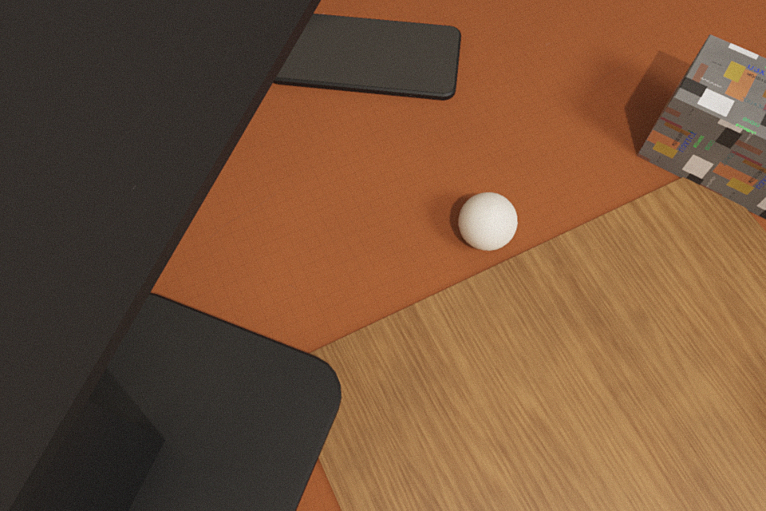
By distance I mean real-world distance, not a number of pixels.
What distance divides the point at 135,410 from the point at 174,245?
6.11 inches

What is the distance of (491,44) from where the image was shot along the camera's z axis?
1.783 feet

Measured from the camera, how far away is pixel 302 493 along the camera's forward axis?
387mm

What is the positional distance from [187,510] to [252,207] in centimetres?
21.1

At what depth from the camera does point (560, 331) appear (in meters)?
0.436

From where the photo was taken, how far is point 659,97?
52.0 cm

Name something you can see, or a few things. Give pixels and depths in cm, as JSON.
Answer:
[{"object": "phone", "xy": [375, 57], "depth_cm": 52.8}]

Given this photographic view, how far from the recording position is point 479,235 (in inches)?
17.15

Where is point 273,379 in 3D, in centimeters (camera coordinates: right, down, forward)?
(-7.0, 7.9, 41.3)

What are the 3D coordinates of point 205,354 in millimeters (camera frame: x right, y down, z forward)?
(-115, 64, 420)

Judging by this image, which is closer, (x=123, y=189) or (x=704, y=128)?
(x=123, y=189)

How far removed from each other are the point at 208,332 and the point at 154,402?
2.12 inches

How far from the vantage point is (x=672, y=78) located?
52.7 cm

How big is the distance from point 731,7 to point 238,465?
0.541 m

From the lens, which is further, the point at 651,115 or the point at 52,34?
the point at 651,115

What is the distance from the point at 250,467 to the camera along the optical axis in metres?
0.391

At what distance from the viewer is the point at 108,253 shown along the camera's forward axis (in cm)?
25.3

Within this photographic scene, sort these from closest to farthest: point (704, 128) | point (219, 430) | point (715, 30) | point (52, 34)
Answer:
point (52, 34) < point (219, 430) < point (704, 128) < point (715, 30)
